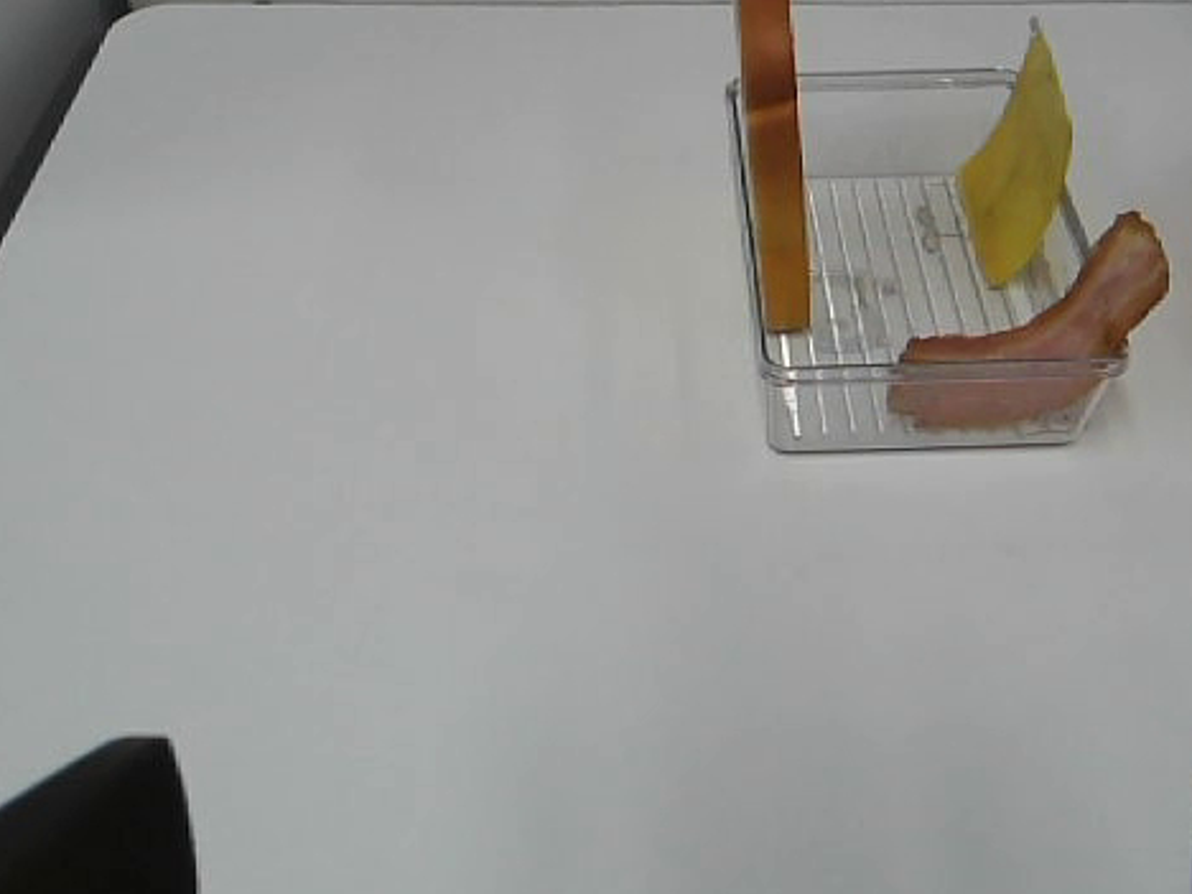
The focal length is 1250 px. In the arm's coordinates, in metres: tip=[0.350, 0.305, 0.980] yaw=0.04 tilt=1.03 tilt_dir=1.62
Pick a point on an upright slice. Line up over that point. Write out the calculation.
Upright slice: pixel (770, 136)
Going straight down, the gripper lands: below the image
Offset right in the image ~ 0.029 m
Offset up in the image ~ 0.331 m
Image right, in the arm's axes = (cos(yaw), sin(yaw)) = (cos(0.04), sin(0.04)) = (0.999, 0.040)
Image up, in the arm's axes = (-sin(yaw), cos(yaw)) = (-0.040, 0.999)
Move = offset right * image right + offset up * image up = 0.029 * (0.999, 0.040) + 0.331 * (-0.040, 0.999) = (0.016, 0.332) m
Goal = tip + move = (0.350, 0.305) + (0.016, 0.332) = (0.366, 0.637) m
Distance to move = sqrt(0.016**2 + 0.332**2) = 0.332 m
Lined up to begin with (within 0.02 m)? 0.332 >= 0.02, so no
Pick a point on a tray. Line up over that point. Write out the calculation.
Tray: pixel (946, 413)
Going straight down, the gripper lands: below the image
Offset right in the image ~ 0.099 m
Offset up in the image ~ 0.264 m
Image right, in the arm's axes = (cos(yaw), sin(yaw)) = (cos(0.04), sin(0.04)) = (0.999, 0.040)
Image up, in the arm's axes = (-sin(yaw), cos(yaw)) = (-0.040, 0.999)
Move = offset right * image right + offset up * image up = 0.099 * (0.999, 0.040) + 0.264 * (-0.040, 0.999) = (0.088, 0.268) m
Goal = tip + move = (0.350, 0.305) + (0.088, 0.268) = (0.438, 0.573) m
Distance to move = sqrt(0.088**2 + 0.268**2) = 0.282 m
Lined up to begin with (within 0.02 m)? 0.282 >= 0.02, so no
